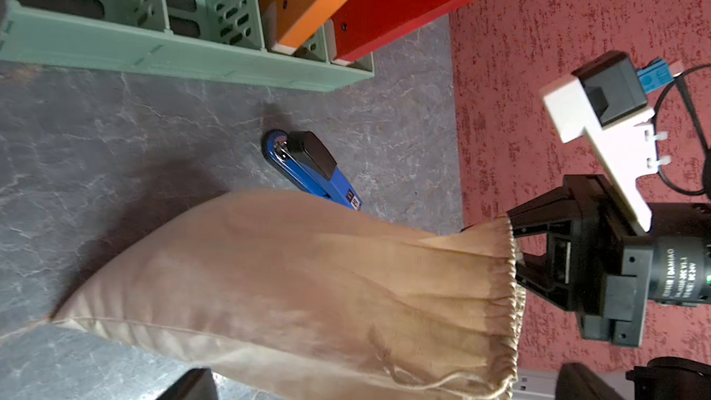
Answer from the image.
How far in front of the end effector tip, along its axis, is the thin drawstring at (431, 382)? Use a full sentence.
Moving straight along its axis, the tool tip reaches the level of the thin drawstring at (431, 382) after 2.0 inches.

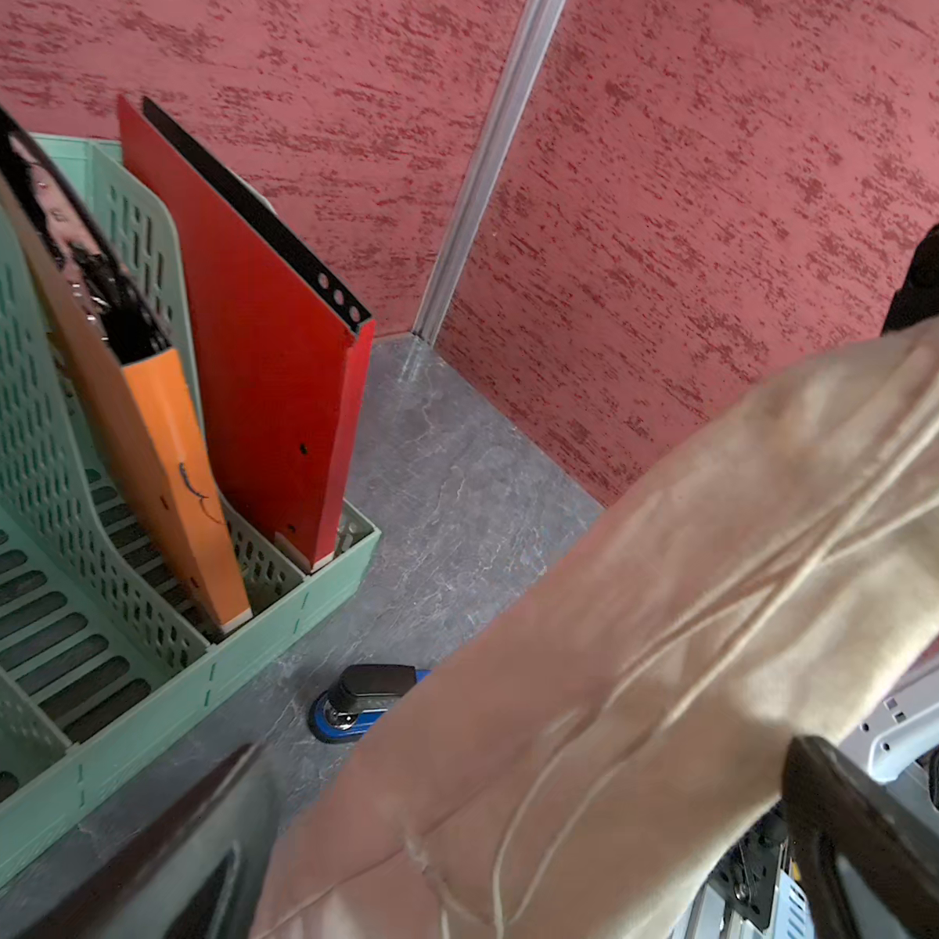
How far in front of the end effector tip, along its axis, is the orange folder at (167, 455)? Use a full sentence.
Moving straight along its axis, the tool tip reaches the level of the orange folder at (167, 455) after 5.6 inches.

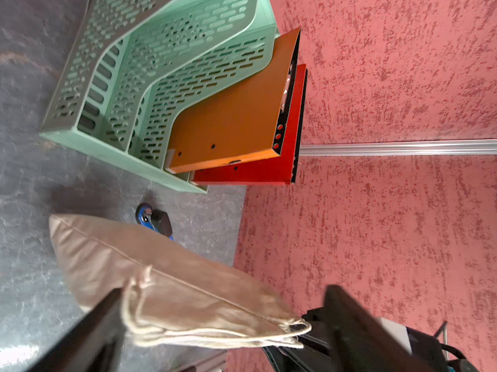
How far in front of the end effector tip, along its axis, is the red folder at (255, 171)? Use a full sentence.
Moving straight along its axis, the tool tip reaches the level of the red folder at (255, 171) after 11.9 inches.

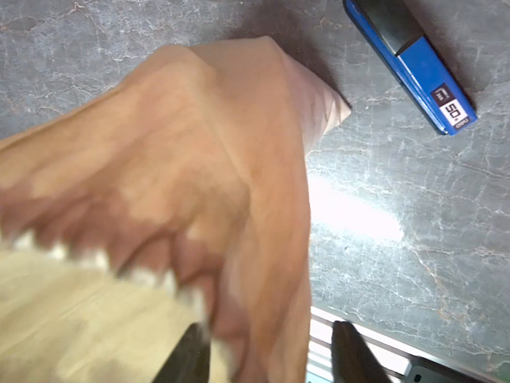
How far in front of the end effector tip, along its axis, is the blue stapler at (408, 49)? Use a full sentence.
Moving straight along its axis, the tool tip reaches the level of the blue stapler at (408, 49) after 7.7 inches.

